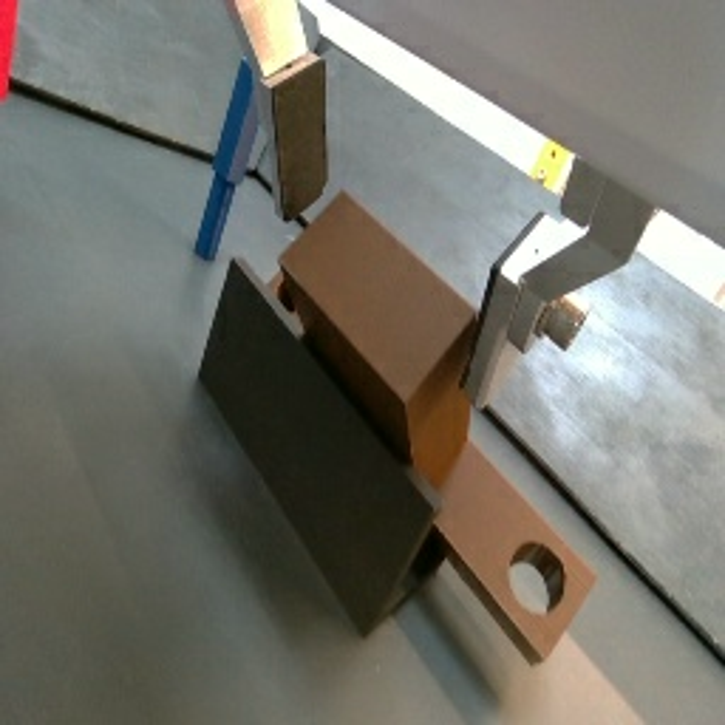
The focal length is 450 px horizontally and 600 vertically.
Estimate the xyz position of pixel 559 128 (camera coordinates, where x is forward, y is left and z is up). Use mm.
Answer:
(64, -30, 26)

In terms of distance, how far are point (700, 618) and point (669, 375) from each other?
0.14 m

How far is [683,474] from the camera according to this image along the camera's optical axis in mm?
325

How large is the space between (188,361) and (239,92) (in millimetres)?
136

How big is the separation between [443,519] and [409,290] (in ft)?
0.26

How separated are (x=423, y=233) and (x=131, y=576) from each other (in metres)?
0.38

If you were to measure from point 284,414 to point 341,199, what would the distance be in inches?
2.62

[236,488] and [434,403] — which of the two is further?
[236,488]

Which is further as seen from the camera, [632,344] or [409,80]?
[409,80]

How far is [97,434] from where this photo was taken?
159mm

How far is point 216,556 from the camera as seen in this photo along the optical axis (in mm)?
150

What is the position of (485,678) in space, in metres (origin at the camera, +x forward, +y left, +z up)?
(0.173, -0.052, -0.092)

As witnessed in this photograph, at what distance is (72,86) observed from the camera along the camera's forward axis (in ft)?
1.19

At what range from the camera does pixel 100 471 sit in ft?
0.49

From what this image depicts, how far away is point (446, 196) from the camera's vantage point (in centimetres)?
46.9

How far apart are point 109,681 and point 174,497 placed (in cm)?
5.4

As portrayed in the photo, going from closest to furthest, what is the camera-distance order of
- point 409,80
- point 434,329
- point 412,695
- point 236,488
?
1. point 434,329
2. point 412,695
3. point 236,488
4. point 409,80

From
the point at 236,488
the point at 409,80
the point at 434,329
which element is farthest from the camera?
the point at 409,80

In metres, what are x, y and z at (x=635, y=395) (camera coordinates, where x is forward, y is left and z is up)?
(0.355, -0.227, -0.018)

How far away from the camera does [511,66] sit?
0.07m

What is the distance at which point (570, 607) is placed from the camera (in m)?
0.16

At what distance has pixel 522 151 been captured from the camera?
528 millimetres

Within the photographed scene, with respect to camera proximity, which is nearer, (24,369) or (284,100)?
(284,100)
